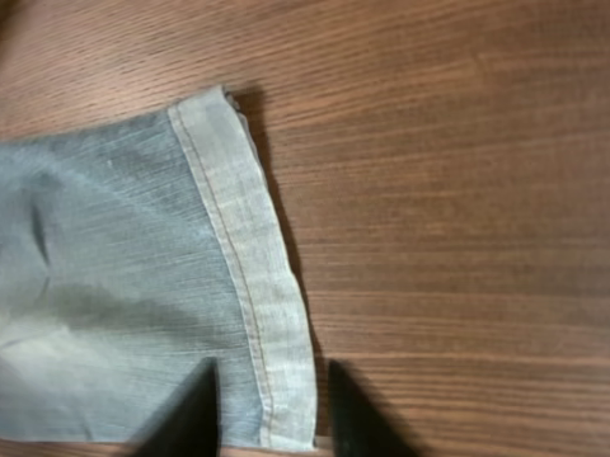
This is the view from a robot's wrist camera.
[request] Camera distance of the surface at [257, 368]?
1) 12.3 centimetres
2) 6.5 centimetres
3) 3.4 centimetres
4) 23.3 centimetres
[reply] 4) 23.3 centimetres
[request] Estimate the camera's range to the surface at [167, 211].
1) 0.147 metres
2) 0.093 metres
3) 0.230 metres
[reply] 3) 0.230 metres
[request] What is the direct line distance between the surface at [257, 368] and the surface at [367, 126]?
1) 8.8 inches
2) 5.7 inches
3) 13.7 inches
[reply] 2) 5.7 inches
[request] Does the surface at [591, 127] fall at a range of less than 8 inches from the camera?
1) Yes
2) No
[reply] 1) Yes
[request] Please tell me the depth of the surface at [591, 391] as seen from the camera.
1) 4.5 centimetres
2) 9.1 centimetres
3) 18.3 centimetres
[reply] 3) 18.3 centimetres
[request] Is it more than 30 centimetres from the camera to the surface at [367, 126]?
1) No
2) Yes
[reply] 1) No
